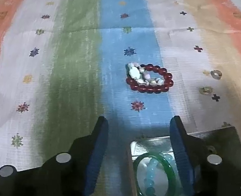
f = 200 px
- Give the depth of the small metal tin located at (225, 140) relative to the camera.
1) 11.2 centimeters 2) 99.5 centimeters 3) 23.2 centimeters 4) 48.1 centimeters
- 3)
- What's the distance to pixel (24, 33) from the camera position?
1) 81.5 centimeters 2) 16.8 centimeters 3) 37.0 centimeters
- 3)
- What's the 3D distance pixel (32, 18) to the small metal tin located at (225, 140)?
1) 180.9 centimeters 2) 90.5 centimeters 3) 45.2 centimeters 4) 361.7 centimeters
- 3)
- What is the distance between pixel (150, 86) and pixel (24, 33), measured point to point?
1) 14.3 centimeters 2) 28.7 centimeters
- 2)
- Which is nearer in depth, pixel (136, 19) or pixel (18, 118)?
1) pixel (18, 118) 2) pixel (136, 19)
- 1)
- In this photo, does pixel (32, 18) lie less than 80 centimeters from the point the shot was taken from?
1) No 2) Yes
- 2)
